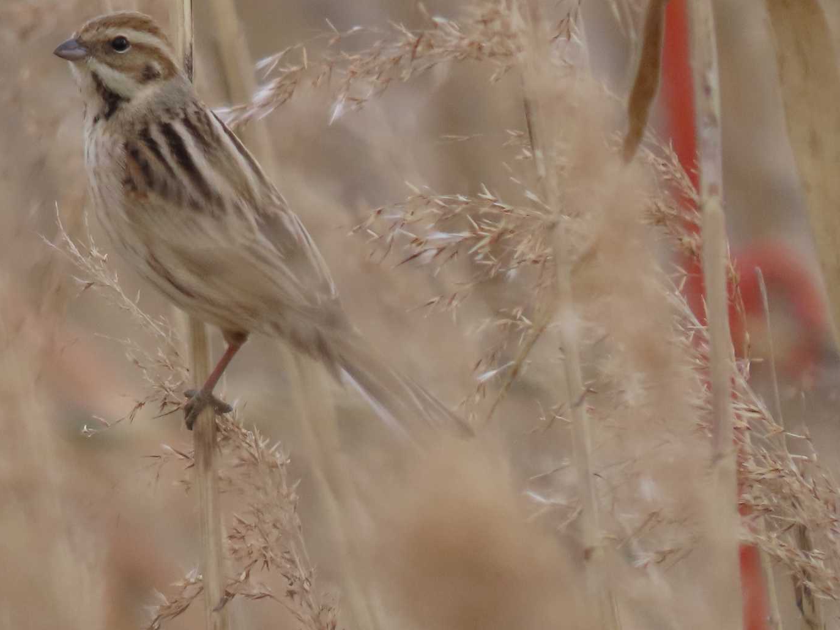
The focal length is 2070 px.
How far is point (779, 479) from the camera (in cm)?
44.2
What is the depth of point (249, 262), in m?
0.55
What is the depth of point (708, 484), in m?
0.39
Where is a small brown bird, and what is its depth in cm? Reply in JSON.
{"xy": [212, 216], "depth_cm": 56.4}
